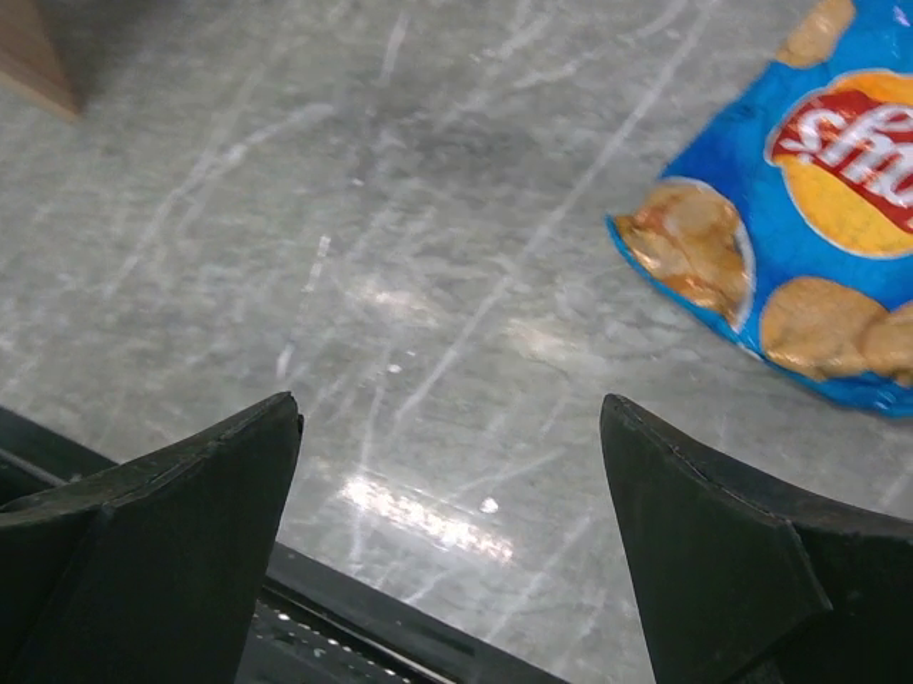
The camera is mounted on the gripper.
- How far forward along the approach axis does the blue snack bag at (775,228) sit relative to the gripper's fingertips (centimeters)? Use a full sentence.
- Along the gripper's pointing direction, the blue snack bag at (775,228) lies ahead of the fingertips by 14.4 cm.
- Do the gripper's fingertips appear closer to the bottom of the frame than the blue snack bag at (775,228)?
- Yes.
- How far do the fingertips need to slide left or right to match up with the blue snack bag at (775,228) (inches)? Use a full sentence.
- Centering the tool tip on the blue snack bag at (775,228) calls for a sideways translation of 6.3 in to the right.
